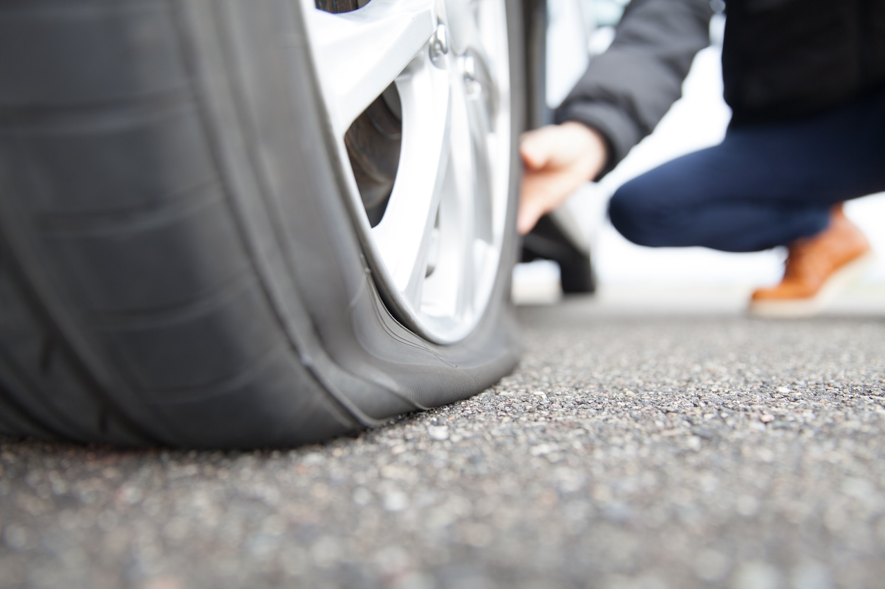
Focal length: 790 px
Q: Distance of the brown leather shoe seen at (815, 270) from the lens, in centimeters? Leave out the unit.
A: 158.2
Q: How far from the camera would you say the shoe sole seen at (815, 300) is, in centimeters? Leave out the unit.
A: 157.5
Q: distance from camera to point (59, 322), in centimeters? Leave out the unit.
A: 64.4
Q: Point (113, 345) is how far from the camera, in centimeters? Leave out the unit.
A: 64.6
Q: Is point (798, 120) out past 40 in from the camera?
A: yes
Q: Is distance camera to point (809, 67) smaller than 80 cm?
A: no
